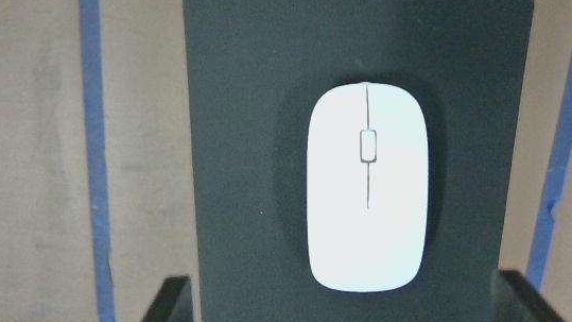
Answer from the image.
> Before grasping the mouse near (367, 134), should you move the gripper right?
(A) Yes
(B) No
(A) Yes
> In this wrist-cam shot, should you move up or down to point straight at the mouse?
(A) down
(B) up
(B) up
